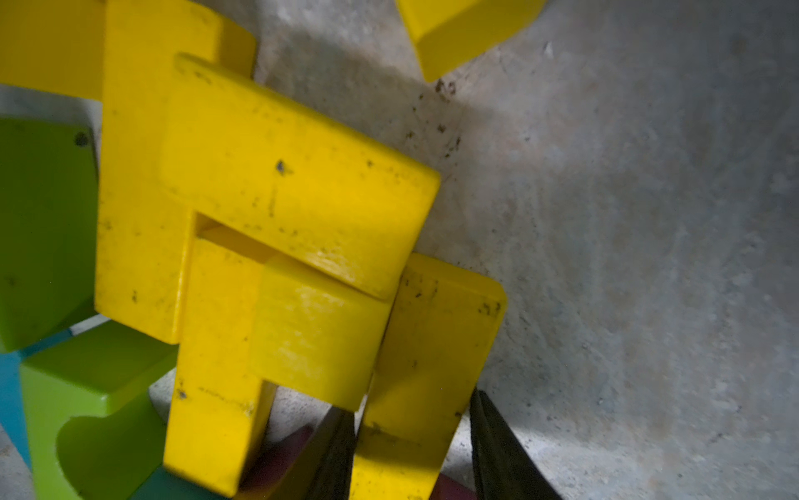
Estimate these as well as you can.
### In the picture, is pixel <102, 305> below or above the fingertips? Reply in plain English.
In the picture, pixel <102, 305> is above the fingertips.

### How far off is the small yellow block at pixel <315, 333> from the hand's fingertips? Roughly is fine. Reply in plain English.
Close to 0.05 meters.

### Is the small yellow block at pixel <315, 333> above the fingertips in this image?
Yes.

